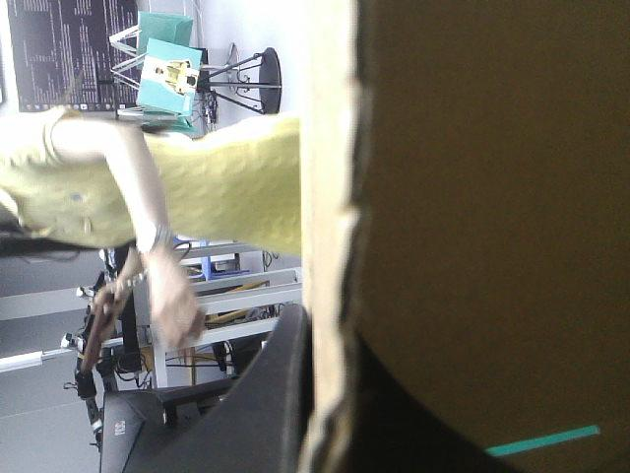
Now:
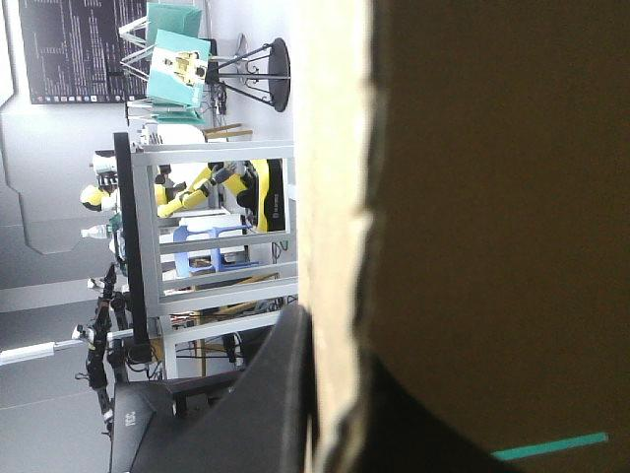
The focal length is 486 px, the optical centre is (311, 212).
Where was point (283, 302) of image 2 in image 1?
[273, 309]
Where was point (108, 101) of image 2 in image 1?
[98, 110]
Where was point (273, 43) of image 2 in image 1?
[264, 53]
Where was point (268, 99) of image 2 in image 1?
[259, 107]
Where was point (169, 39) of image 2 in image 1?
[161, 48]
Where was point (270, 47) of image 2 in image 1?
[261, 57]
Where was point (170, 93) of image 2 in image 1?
[161, 101]
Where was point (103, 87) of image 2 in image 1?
[93, 95]
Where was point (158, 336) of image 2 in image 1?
[149, 345]
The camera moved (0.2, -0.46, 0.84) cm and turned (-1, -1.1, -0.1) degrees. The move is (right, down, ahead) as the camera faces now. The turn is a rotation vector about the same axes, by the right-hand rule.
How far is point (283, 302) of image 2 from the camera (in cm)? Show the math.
Same point in image 1: (273, 309)
Lens distortion: small
Corrected for the turn = (273, 309) rotated by (1, 1.1, 0.1) degrees = (282, 300)
Shift in y = 300 - 302 = -2 px, too small to triangulate
Depth by eye ~ 235.3 cm
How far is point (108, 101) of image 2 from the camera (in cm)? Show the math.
Same point in image 1: (98, 110)
Lens distortion: small
Corrected for the turn = (98, 110) rotated by (1, 1.1, 0.1) degrees = (108, 102)
Shift in y = 102 - 101 = 1 px, too small to triangulate
Depth by eye ~ 508.6 cm
